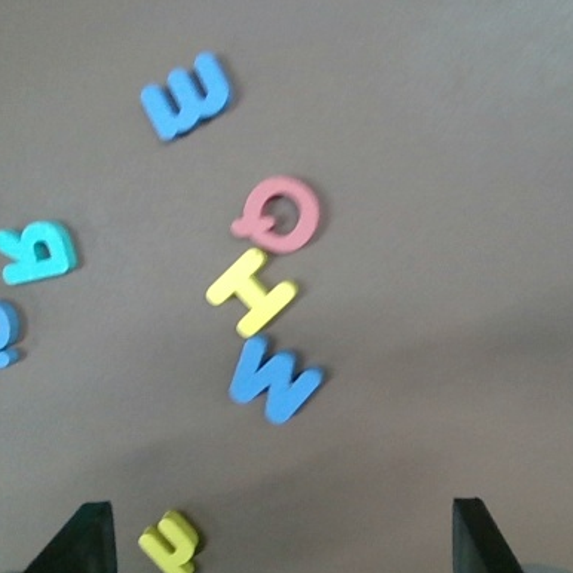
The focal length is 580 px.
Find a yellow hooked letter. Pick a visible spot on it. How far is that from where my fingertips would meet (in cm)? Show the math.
Where the fingertips would meet: pixel (284, 508), depth ≈ 16.4 cm
Yellow hooked letter: pixel (171, 547), depth ≈ 28.7 cm
Forward = object depth - fingertip depth = 28.7 - 16.4 = 12.3 cm
Right of the fingertips ≈ -6.5 cm
Down from the fingertips ≈ 6.5 cm
Total distance = √(forward² + right² + down²) = √(12.3² + (-6.5)² + 6.5²) = 15.4 cm
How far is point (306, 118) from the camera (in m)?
0.249
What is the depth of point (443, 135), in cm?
24.4
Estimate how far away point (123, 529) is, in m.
0.295
